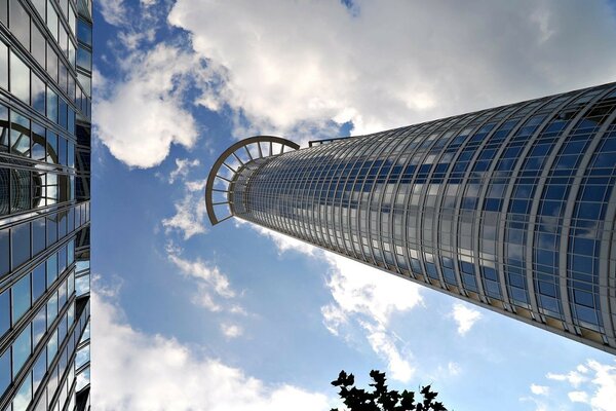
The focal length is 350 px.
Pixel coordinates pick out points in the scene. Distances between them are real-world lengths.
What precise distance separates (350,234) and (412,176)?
1758 cm

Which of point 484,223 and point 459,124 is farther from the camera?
point 459,124

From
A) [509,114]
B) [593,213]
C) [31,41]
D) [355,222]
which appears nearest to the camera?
[31,41]

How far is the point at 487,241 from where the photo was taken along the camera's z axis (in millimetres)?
34000

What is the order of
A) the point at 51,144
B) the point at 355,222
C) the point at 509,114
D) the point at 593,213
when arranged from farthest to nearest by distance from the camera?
the point at 355,222 → the point at 509,114 → the point at 593,213 → the point at 51,144

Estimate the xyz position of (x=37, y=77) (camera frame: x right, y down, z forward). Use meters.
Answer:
(-14.79, -6.99, 19.16)

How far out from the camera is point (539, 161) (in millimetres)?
31750

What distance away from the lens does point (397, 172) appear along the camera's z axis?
50344 mm

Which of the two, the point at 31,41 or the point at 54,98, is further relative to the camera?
the point at 54,98

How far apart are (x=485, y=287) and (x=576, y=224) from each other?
460 inches

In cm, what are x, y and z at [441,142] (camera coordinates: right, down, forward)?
(1759, -829, 4600)

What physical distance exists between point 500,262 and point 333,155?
150 ft

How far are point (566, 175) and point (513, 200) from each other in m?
4.57

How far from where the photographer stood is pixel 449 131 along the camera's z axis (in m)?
47.5

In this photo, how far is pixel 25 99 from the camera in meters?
17.6

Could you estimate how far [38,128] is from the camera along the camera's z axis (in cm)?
1948

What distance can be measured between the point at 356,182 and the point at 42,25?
46015 mm

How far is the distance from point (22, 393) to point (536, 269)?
36.2 metres

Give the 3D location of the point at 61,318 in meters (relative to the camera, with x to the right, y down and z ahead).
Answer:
(-17.12, 7.80, 24.30)

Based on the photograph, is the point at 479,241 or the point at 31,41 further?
the point at 479,241

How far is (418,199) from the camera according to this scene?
43.8 metres

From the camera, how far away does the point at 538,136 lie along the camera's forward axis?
111 feet

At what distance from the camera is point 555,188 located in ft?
95.6
